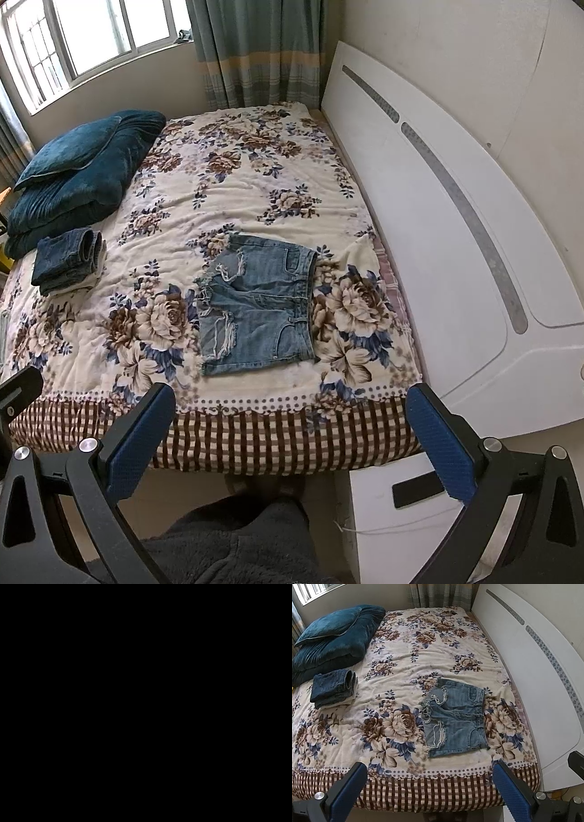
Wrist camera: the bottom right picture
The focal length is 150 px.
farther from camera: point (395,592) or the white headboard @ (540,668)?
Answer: point (395,592)
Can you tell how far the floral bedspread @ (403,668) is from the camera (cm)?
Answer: approximately 91.3 cm
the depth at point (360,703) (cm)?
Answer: approximately 78.3 cm
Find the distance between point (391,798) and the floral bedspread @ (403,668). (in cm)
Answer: approximately 72.1 cm
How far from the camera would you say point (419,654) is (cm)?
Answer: approximately 98.9 cm
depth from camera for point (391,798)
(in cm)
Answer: approximately 52.7 cm
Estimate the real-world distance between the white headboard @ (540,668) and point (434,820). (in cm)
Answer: approximately 117.7 cm
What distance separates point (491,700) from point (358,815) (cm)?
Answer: approximately 141.6 cm
